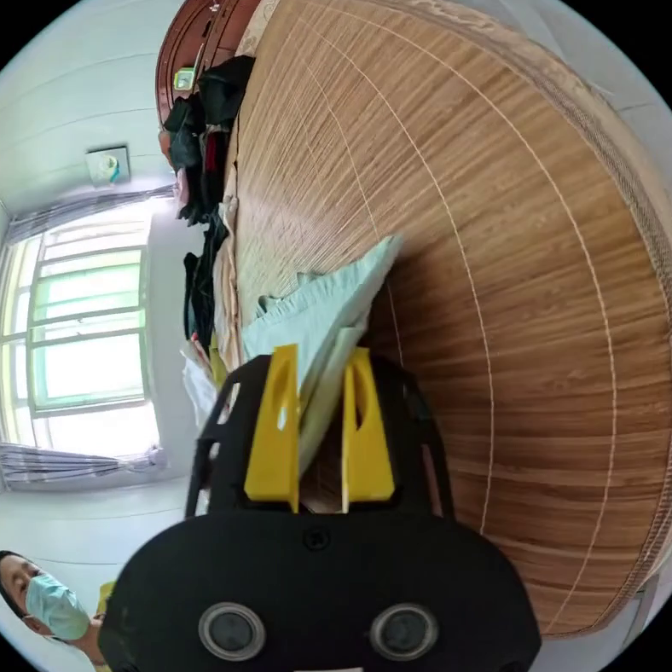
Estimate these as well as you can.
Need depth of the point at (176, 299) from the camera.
198 cm
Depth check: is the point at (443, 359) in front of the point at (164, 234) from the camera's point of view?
Yes
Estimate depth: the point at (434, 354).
16 cm
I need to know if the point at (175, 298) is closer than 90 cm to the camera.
No
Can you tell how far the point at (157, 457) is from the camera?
160 cm
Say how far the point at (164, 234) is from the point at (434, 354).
283 cm
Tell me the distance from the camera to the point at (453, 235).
14 cm
